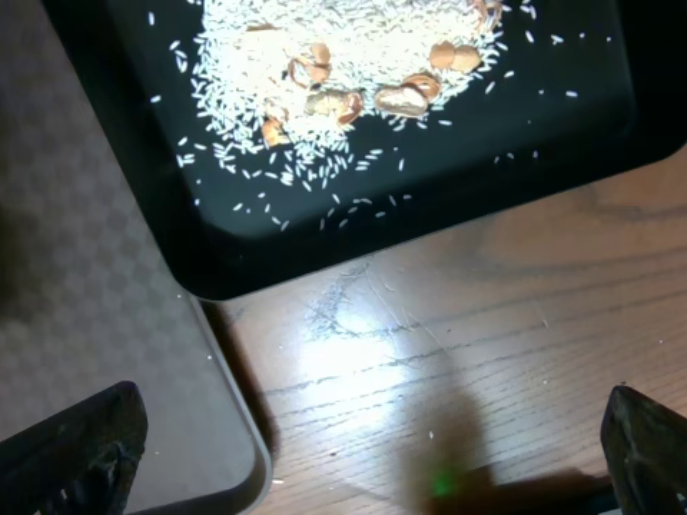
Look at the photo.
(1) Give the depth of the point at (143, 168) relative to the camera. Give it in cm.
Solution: 25.3 centimeters.
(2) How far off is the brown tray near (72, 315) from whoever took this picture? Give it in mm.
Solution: 304 millimeters.
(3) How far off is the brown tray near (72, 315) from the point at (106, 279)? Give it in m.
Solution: 0.037 meters.
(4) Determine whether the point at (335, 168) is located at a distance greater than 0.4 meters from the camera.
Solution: Nope.
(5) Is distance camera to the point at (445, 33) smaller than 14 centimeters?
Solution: Nope.
